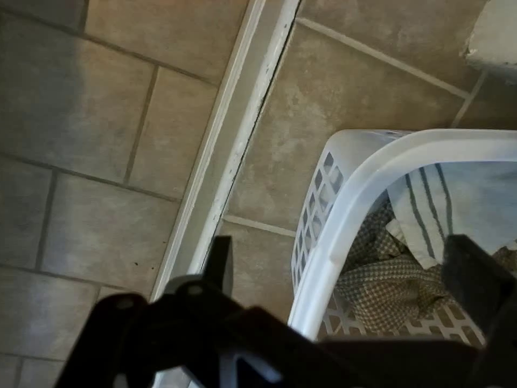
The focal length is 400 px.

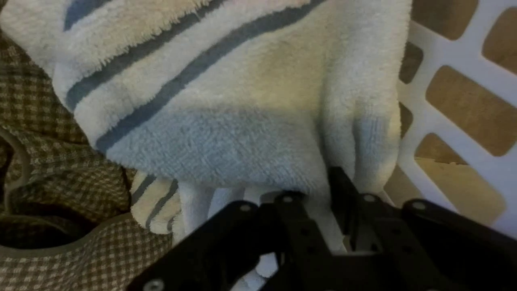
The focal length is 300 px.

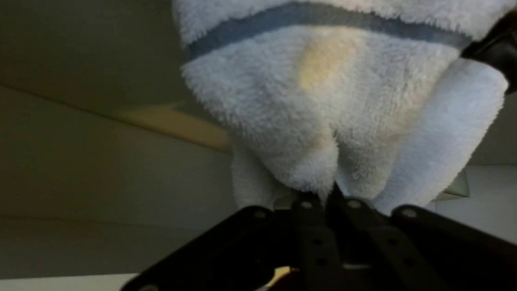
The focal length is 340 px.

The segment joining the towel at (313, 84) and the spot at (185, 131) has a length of 444 mm.
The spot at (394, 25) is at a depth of 128 mm.
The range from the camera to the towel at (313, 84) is 128 mm.
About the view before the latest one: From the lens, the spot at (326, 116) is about 149 mm away.
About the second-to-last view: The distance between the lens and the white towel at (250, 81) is 127 mm.
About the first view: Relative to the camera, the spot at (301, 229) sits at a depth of 598 mm.
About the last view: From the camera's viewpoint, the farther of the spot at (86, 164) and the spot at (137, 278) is the spot at (86, 164).
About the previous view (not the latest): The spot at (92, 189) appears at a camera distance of 256 mm.
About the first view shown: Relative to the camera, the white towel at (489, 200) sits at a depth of 543 mm.
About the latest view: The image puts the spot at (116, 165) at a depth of 512 mm.
